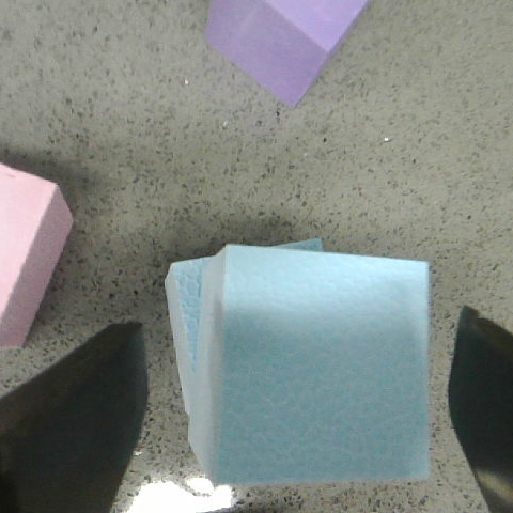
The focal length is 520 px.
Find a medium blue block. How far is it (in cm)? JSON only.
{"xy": [306, 379], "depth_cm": 13.7}
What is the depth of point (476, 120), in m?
0.322
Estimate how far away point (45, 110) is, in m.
0.249
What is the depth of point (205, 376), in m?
0.148
